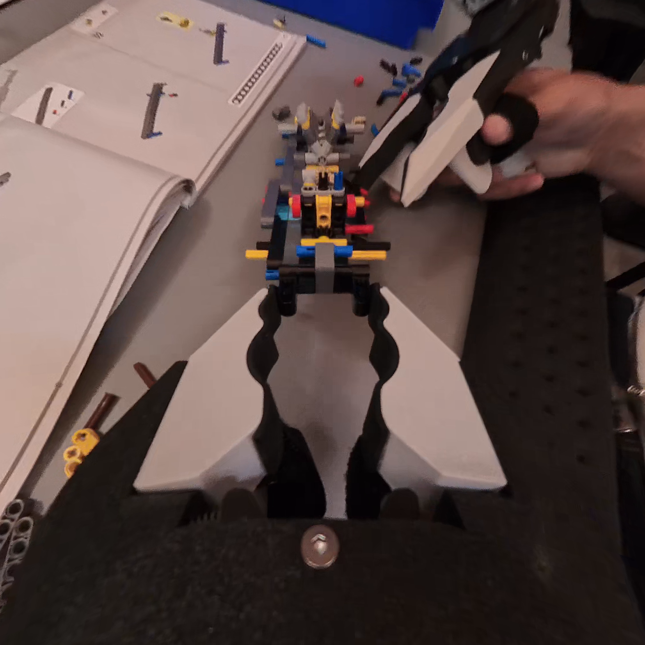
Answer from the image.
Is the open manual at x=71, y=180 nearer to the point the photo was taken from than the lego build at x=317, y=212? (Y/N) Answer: N.
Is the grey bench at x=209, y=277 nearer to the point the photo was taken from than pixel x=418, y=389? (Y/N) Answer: N.
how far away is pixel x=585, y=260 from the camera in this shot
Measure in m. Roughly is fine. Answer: That's 0.26 m.
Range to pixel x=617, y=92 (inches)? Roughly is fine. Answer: It's 9 in away.
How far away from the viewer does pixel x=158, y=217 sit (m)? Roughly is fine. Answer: Approximately 0.21 m.
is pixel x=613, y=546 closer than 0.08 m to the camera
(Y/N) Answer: N.
